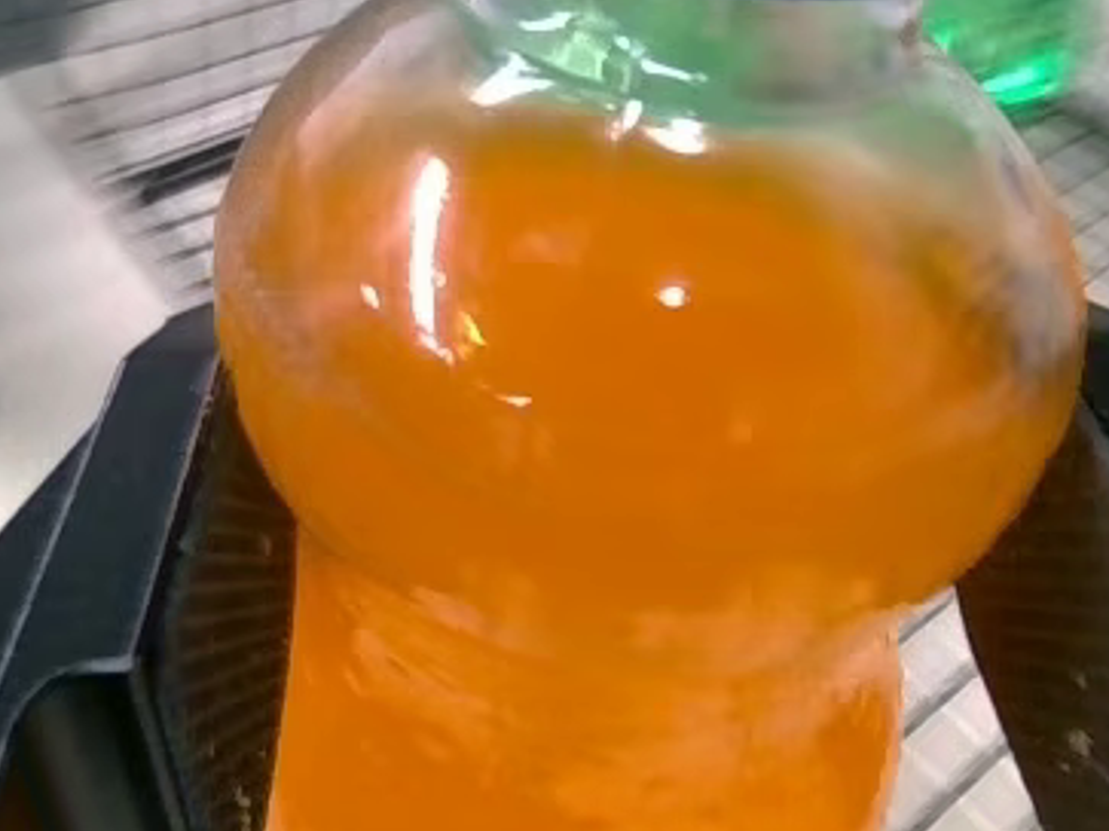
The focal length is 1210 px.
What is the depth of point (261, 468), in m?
0.075
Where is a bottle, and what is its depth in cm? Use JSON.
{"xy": [652, 291], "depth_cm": 6.3}
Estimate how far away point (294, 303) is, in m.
0.068
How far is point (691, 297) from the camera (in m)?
0.063
